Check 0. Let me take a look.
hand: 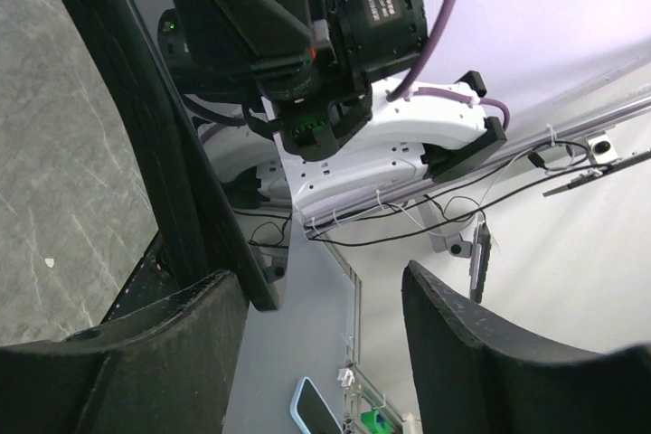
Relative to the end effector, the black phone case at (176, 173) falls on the left.
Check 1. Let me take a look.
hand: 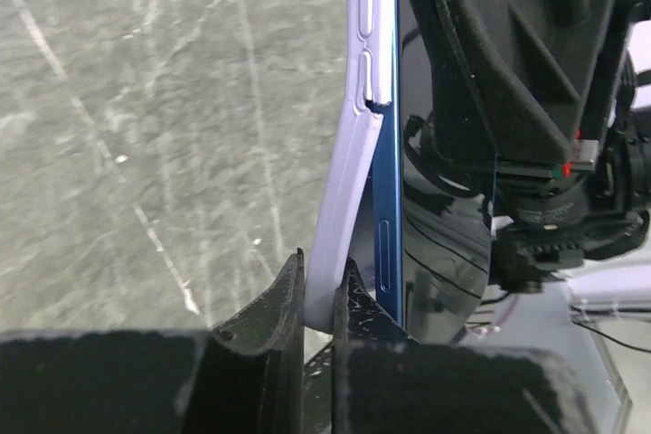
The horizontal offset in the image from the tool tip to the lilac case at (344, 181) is 7 millimeters right.
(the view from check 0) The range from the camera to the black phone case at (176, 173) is 106 millimeters.
